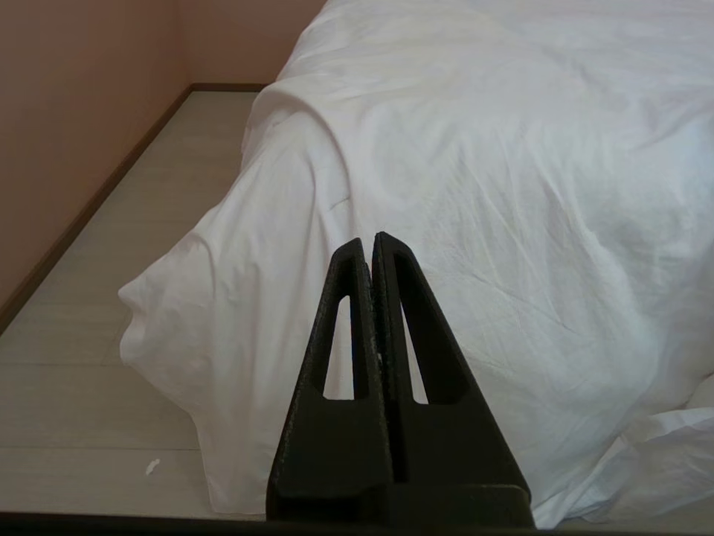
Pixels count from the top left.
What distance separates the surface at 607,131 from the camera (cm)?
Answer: 50.6
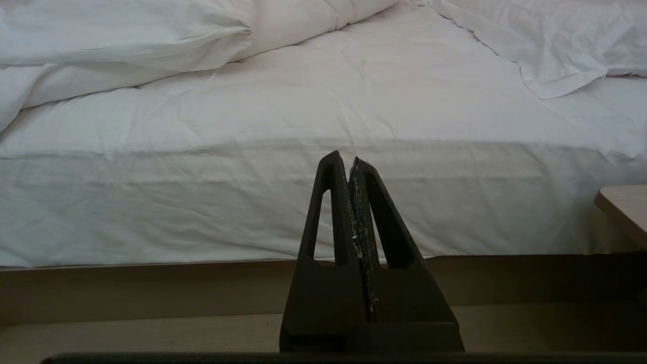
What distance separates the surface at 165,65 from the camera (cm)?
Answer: 55.3
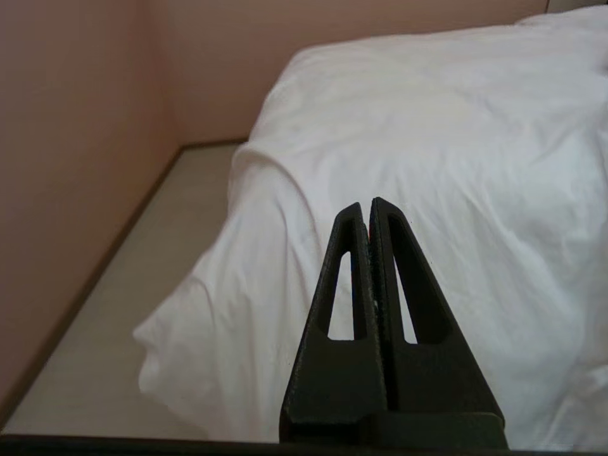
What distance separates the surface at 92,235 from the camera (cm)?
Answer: 152.5
